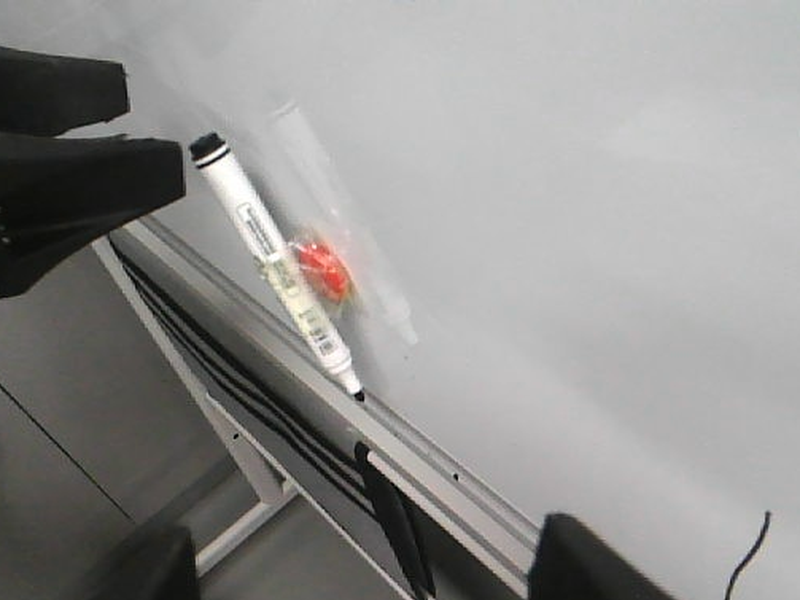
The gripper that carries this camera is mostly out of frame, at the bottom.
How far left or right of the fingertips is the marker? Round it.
Left by 2 in
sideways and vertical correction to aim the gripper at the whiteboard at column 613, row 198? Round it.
Right by 2 in, up by 2 in
